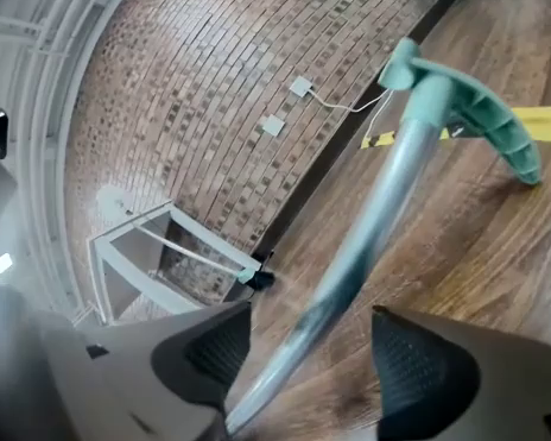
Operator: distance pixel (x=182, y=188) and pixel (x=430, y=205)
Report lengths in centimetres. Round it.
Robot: approx. 123 cm
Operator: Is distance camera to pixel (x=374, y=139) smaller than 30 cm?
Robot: no
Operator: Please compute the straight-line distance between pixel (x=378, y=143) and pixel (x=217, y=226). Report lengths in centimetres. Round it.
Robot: approx. 101 cm
